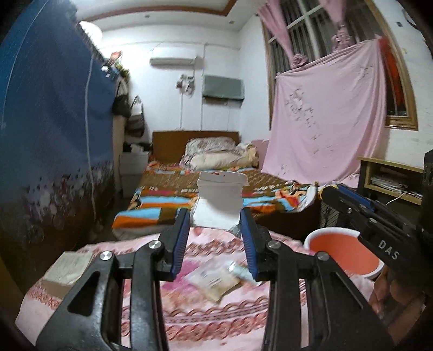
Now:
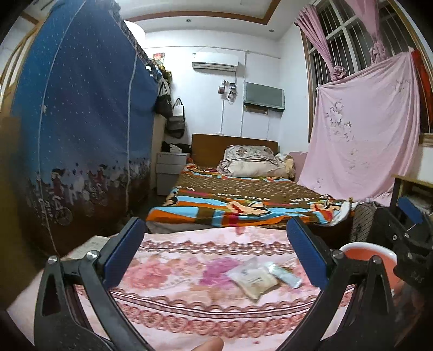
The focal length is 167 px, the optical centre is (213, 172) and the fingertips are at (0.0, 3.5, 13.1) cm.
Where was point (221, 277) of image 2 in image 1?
[182, 281]
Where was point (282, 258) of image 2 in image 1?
[243, 255]
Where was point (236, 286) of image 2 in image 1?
[196, 289]
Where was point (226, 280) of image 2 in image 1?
[187, 284]
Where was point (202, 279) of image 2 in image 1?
[164, 285]
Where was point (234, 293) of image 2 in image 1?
[195, 297]
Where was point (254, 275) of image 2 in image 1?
[213, 277]
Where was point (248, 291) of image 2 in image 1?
[208, 293]
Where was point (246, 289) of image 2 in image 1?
[207, 291]
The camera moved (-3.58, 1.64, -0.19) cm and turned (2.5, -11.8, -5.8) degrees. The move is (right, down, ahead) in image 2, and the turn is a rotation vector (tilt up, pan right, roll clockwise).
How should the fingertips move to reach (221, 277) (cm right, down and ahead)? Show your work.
Match in image 1: (182, 281)
Lens distortion: too large to triangulate
Estimated depth ≈ 23.3 cm
Right of the camera ≈ 1.3 cm
Down from the camera ≈ 17.4 cm
Offset = (right, down, depth) - fingertips = (1.3, 17.4, 23.3) - (0.0, 3.5, 13.1) = (1.3, 13.9, 10.2) cm
If I closed now, would that point be between the fingertips? no
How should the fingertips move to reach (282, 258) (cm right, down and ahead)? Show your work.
Match in image 1: (243, 255)
Lens distortion: too large to triangulate
Estimated depth ≈ 27.5 cm
Right of the camera ≈ 13.5 cm
Down from the camera ≈ 17.0 cm
Offset = (right, down, depth) - fingertips = (13.5, 17.0, 27.5) - (0.0, 3.5, 13.1) = (13.5, 13.5, 14.4) cm
If I closed now, would that point be between the fingertips? no
